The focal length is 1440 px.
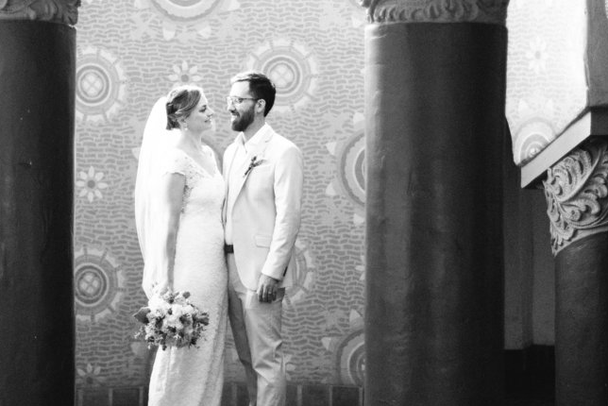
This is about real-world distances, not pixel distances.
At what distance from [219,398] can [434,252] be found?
2.82m

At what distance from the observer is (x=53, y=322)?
5.31 metres

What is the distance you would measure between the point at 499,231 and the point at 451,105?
1.71 feet

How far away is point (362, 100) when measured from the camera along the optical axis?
30.9ft

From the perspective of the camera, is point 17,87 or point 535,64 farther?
point 535,64

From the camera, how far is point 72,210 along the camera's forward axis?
5.44 meters

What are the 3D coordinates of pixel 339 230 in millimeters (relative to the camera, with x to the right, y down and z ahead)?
(231, 182, 9508)

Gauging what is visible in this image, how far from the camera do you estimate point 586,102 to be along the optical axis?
850 cm

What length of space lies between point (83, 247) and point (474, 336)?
4.53 m

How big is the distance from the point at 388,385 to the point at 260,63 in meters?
4.54

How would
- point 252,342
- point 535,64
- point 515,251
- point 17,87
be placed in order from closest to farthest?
point 17,87, point 252,342, point 535,64, point 515,251

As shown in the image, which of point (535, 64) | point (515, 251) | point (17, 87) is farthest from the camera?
point (515, 251)

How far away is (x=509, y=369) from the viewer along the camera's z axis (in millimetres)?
11130

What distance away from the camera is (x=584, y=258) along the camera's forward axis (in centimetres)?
859

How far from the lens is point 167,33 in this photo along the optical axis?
372 inches

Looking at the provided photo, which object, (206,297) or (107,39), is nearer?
(206,297)

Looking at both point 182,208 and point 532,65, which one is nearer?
point 182,208

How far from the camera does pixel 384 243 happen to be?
5.32 metres

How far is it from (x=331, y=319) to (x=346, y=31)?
1.89 metres

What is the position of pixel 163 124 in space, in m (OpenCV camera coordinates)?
(-0.77, -0.43, 7.93)

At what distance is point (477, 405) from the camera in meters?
5.31

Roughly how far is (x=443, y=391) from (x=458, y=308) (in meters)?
0.30

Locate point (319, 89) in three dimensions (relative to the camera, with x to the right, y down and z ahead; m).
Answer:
(0.10, -0.75, 9.50)
